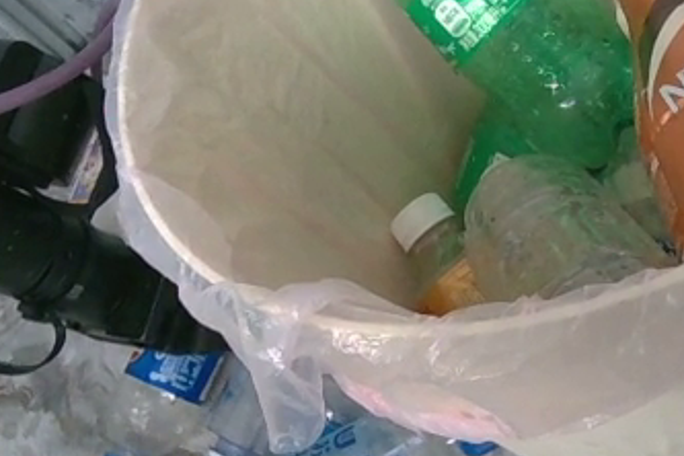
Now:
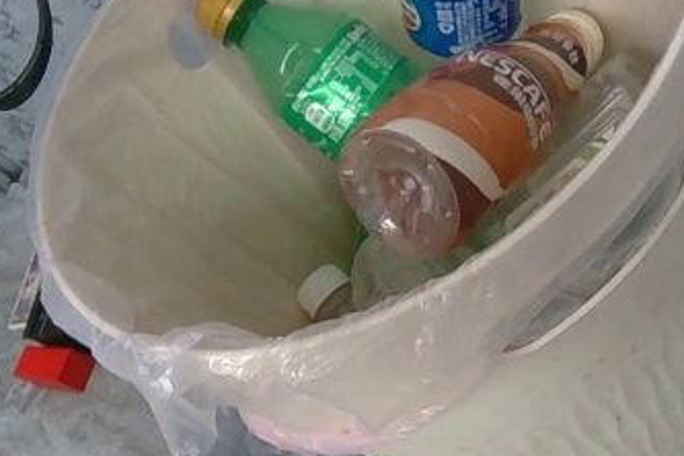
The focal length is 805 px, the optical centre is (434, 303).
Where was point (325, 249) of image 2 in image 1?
[426, 174]
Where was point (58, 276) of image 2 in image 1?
[140, 190]
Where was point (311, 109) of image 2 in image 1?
[443, 6]
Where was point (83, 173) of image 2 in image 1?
[173, 62]
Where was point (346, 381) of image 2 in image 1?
[514, 386]
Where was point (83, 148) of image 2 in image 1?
[174, 31]
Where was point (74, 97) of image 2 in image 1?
out of view
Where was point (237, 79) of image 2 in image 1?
out of view
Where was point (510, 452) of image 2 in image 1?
[644, 452]
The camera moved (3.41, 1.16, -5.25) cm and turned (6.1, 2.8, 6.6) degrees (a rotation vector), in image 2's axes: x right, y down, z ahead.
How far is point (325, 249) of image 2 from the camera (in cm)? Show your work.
Match in image 1: (426, 174)
Lens distortion: small
With the camera's turn undone = (426, 174) rotated by (-6.1, -2.8, -6.6) degrees = (377, 264)
Shift in x = 377 - 325 = 52 px
Pixels from centre = 377 - 434 = -57 px
Depth = (focal length * move right - pixels from centre * move ahead) / shift = (805 * 3.41 - (-57) * (-5.25)) / 52 = (2745.05 - 299.25) / 52 = 2445.8 / 52 = 47.0 cm
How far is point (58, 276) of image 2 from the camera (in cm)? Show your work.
Match in image 1: (140, 190)
Lens distortion: small
With the camera's turn undone = (140, 190) rotated by (-6.1, -2.8, -6.6) degrees = (91, 312)
Shift in y = 312 - 276 = 36 px
Pixels from centre = 312 - 303 = 9 px
Depth = (focal length * move down - pixels from centre * move ahead) / shift = (805 * 1.16 - 9 * (-5.25)) / 36 = (933.8 - (-47.25)) / 36 = 981.05 / 36 = 27.3 cm
